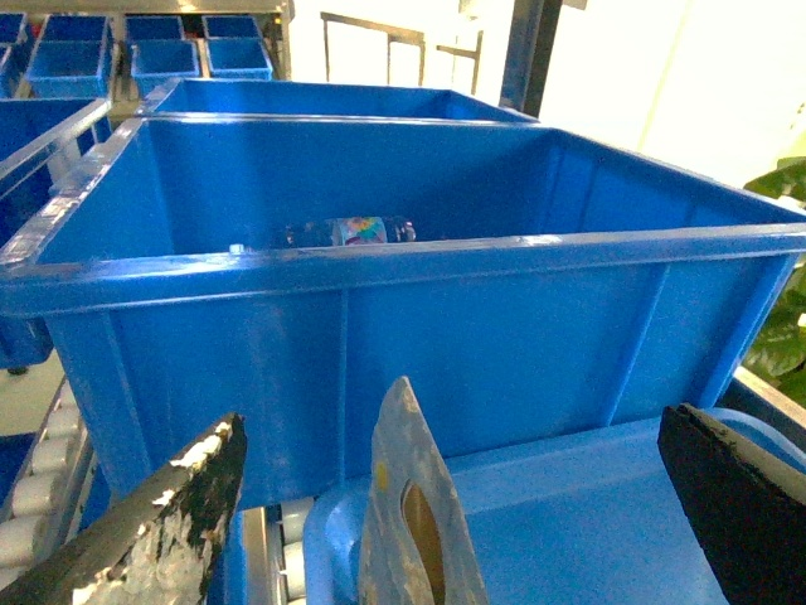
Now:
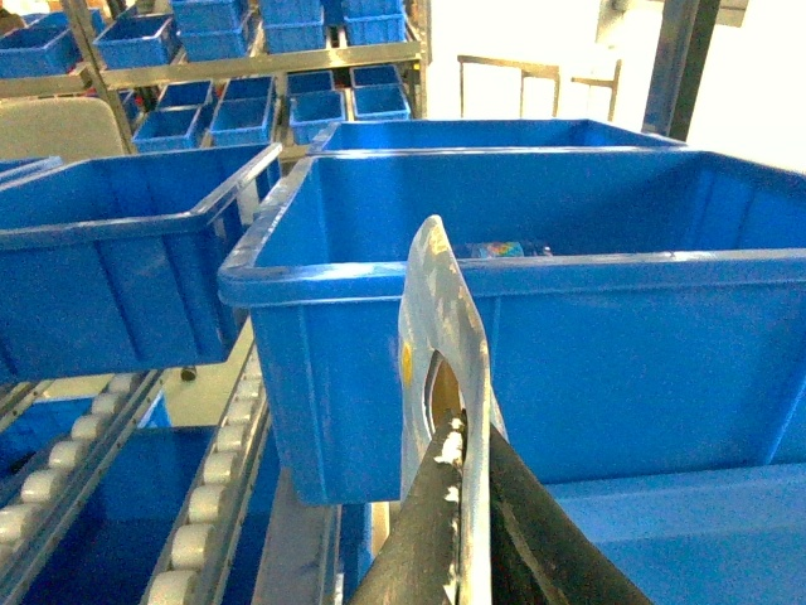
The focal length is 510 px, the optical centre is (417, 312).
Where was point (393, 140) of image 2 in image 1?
[245, 103]
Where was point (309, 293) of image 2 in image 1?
[115, 292]
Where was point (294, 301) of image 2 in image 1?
[94, 306]
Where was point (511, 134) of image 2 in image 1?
[374, 101]
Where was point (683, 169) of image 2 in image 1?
[535, 145]
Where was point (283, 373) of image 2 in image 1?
[95, 386]
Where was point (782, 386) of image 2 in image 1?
[620, 358]
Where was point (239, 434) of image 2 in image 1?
[63, 448]
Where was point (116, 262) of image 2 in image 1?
out of view
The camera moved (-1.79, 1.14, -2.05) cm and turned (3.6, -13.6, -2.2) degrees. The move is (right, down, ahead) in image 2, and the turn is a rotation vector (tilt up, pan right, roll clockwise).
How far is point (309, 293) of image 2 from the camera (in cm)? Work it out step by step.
In image 1: (115, 292)
Lens distortion: small
Without the rotation = (115, 292) rotated by (-3.6, 13.6, 2.2) degrees = (261, 316)
Disparity in x = 261 - 309 = -48 px
Pixels from centre = 261 - 417 = -156 px
Depth = (focal length * move right - pixels from centre * move ahead) / disparity = (510 * (-1.79) - (-156) * (-2.05)) / (-48) = (-912.9 - 319.8) / (-48) = -1232.7 / (-48) = 25.7 cm
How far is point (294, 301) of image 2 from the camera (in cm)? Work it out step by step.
In image 1: (94, 306)
Lens distortion: small
Without the rotation = (94, 306) rotated by (-3.6, 13.6, 2.2) degrees = (244, 328)
Disparity in x = 244 - 294 = -50 px
Pixels from centre = 244 - 417 = -173 px
Depth = (focal length * move right - pixels from centre * move ahead) / disparity = (510 * (-1.79) - (-173) * (-2.05)) / (-50) = (-912.9 - 354.65) / (-50) = -1267.55 / (-50) = 25.4 cm
